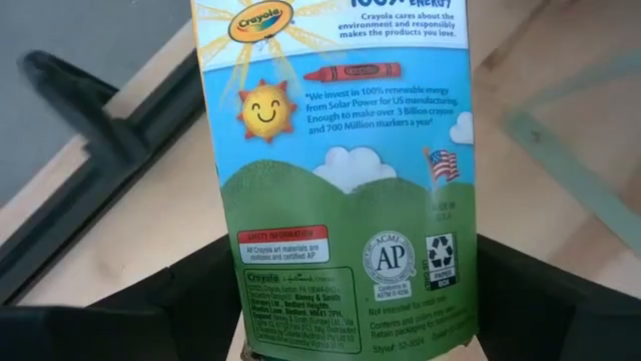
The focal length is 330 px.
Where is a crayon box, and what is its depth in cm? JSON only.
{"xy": [341, 181], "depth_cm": 7.4}
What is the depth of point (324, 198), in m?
0.074
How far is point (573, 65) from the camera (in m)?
0.180
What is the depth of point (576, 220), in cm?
17.8
